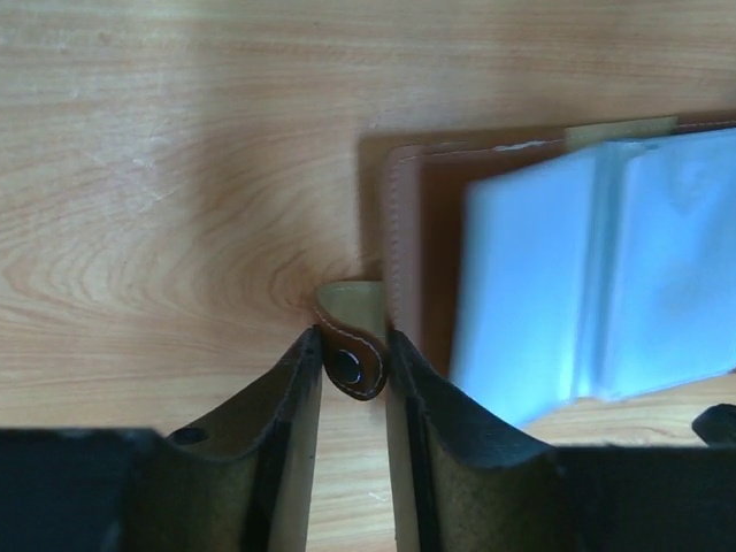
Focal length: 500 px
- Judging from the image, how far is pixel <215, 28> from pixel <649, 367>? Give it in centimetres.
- 17.8 centimetres
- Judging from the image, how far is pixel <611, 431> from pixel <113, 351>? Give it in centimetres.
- 19.6 centimetres
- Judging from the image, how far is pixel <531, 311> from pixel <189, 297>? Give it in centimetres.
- 10.6 centimetres
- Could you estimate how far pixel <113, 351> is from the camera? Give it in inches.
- I'd say 5.7 inches.
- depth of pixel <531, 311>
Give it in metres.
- I'd estimate 0.159 metres.
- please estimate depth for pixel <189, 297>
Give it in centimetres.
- Close to 14.5 centimetres.
